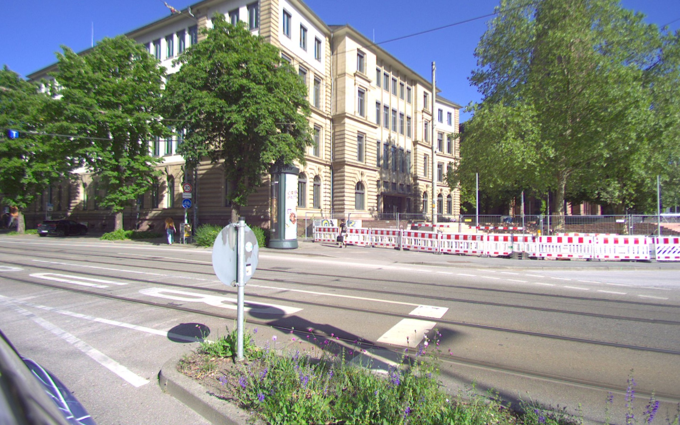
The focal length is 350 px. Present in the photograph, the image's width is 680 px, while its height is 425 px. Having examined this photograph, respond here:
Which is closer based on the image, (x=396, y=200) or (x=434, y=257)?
(x=434, y=257)

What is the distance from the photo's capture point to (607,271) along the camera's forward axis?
11.7 meters

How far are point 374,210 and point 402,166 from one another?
920 centimetres

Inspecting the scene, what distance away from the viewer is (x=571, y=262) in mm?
13851

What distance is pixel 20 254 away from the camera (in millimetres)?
15949

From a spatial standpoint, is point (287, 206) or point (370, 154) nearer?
point (287, 206)

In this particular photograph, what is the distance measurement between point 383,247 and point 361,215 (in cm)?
1357

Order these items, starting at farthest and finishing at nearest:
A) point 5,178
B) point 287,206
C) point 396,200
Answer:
point 396,200, point 5,178, point 287,206

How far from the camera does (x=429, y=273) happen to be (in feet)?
33.9

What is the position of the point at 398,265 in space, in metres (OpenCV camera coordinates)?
(2.32, 1.92, 12.88)

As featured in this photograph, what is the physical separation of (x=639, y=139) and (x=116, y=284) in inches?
1278

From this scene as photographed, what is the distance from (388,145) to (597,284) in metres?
33.3

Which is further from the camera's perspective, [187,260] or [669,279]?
[187,260]

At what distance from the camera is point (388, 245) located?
787 inches

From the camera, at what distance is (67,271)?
423 inches

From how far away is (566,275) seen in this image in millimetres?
10593

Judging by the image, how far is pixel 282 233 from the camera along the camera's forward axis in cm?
1895

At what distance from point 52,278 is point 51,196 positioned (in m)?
44.6

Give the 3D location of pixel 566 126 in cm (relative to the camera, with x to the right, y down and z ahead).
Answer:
(1714, -610, 2616)

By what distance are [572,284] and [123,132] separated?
25572 mm

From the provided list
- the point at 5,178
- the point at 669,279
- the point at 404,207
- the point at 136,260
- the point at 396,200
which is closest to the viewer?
the point at 669,279

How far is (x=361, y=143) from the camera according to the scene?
36391 mm

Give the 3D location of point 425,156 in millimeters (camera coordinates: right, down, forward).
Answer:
(12140, -7191, 47214)
